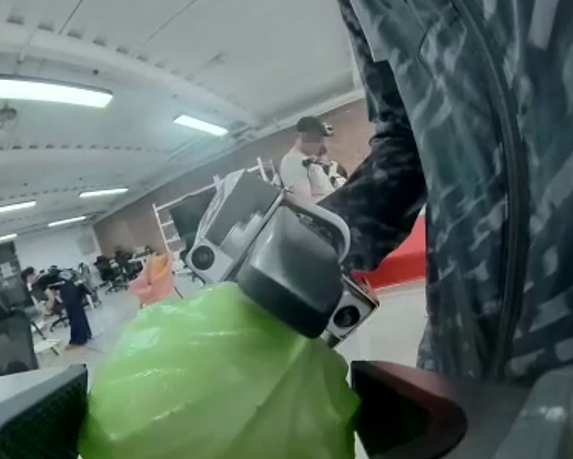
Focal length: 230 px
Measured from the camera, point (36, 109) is 1.39 m away.
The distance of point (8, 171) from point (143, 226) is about 3.26 m.
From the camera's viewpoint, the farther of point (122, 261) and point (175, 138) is point (122, 261).
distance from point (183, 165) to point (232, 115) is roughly 1.90 m
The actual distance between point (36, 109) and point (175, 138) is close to 2.63 m.
